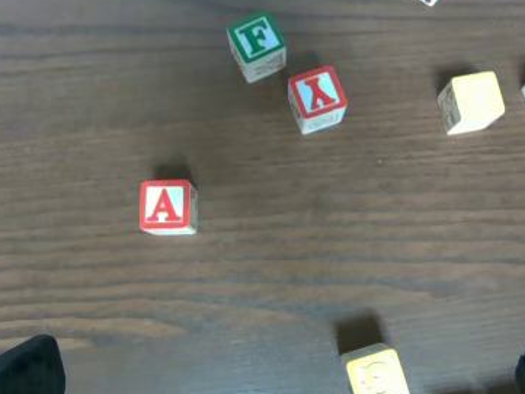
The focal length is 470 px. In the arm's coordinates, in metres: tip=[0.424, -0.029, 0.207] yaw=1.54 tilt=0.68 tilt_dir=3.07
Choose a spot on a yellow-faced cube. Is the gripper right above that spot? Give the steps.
Yellow-faced cube: pixel (375, 380)
Going straight down, the gripper lands at: (274, 322)
Offset right in the image ≈ 0.057 m
Offset up in the image ≈ -0.031 m
Image right, in the arm's axes = (cos(yaw), sin(yaw)) = (cos(1.54), sin(1.54)) = (0.031, 1.000)
Image up, in the arm's axes = (-sin(yaw), cos(yaw)) = (-1.000, 0.031)
Move = offset right * image right + offset up * image up = 0.057 * (0.031, 1.000) + (-0.031) * (-1.000, 0.031) = (0.033, 0.056) m
New position = tip + move = (0.424, -0.029) + (0.033, 0.056) = (0.457, 0.027) m
Distance to move = sqrt(0.033^2 + 0.056^2) = 0.065 m
Lined up (within 0.02 m)? 0.065 >= 0.02, so no
